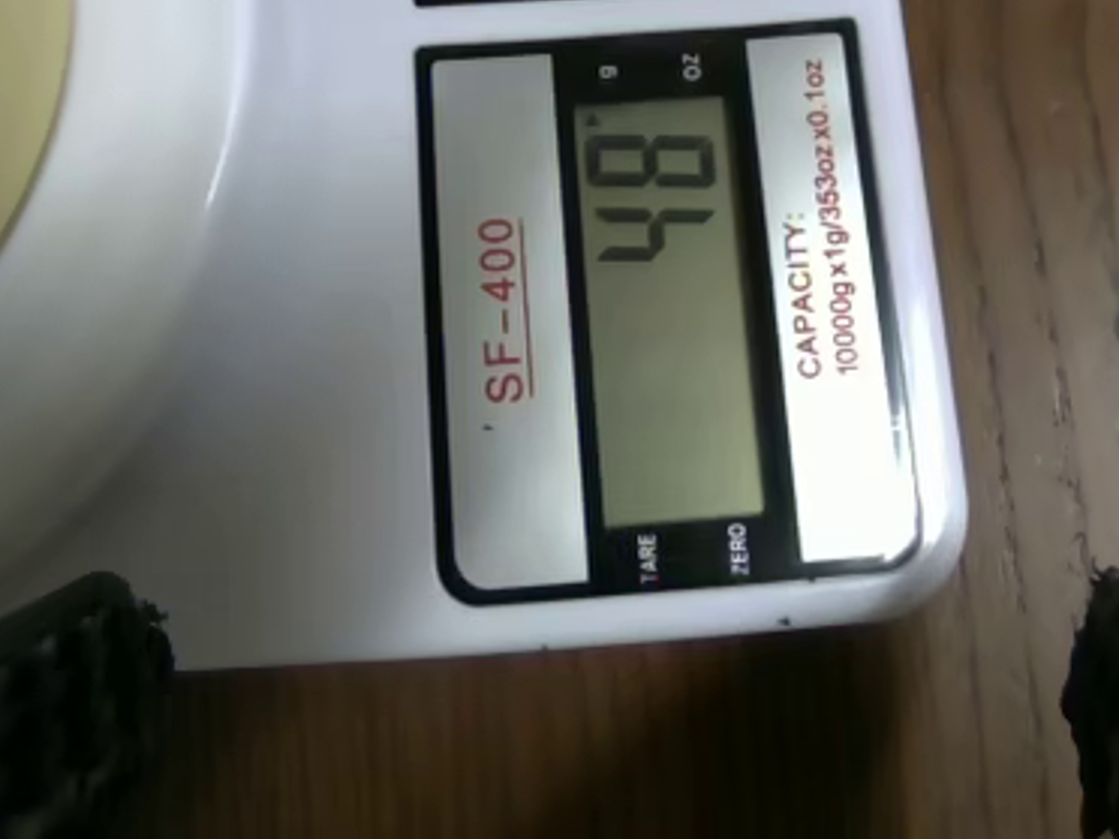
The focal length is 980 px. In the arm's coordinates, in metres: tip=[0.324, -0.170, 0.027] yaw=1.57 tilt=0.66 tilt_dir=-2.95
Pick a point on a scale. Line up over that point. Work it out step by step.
Scale: at (455, 296)
Going straight down, the gripper lands at: (636, 623)
Error right in the image ≈ -0.022 m
Error up in the image ≈ 0.037 m
Image right, in the arm's axes = (cos(yaw), sin(yaw)) = (cos(1.57), sin(1.57)) = (0.001, 1.000)
Image up, in the arm's axes = (-sin(yaw), cos(yaw)) = (-1.000, 0.001)
Move = error right × image right + error up × image up = -0.022 × (0.001, 1.000) + 0.037 × (-1.000, 0.001) = (-0.037, -0.022) m
Target = tip + move = (0.324, -0.170) + (-0.037, -0.022) = (0.287, -0.192) m
Distance to move = √((-0.037)² + (-0.022)²) = 0.043 m
Lined up to begin with (within 0.02 m)? 0.043 ≥ 0.02, so no
